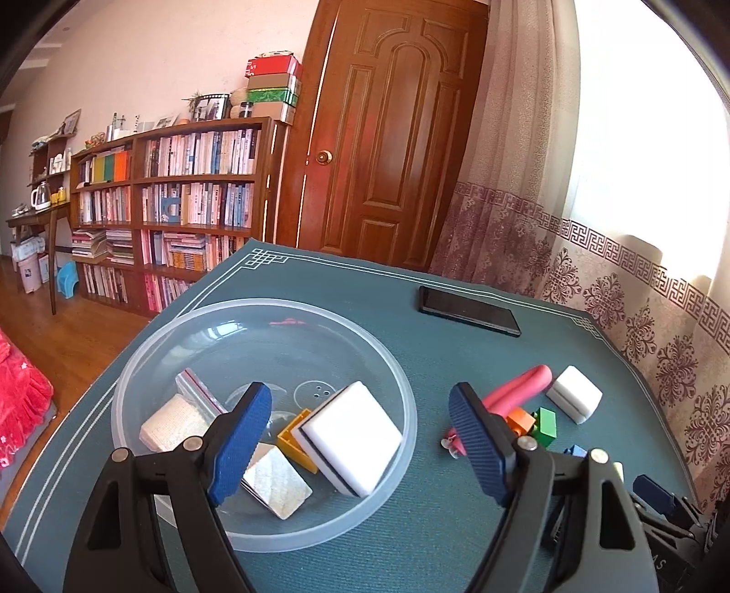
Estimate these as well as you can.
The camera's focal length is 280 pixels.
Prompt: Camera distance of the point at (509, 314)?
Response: The camera is 0.412 m from the point at (509, 314).

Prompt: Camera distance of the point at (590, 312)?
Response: The camera is 0.502 m from the point at (590, 312).

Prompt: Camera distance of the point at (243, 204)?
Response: The camera is 1.104 m from the point at (243, 204).

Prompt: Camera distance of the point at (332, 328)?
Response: The camera is 0.258 m from the point at (332, 328).

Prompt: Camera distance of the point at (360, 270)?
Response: The camera is 0.472 m from the point at (360, 270).

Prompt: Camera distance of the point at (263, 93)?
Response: The camera is 0.863 m from the point at (263, 93).

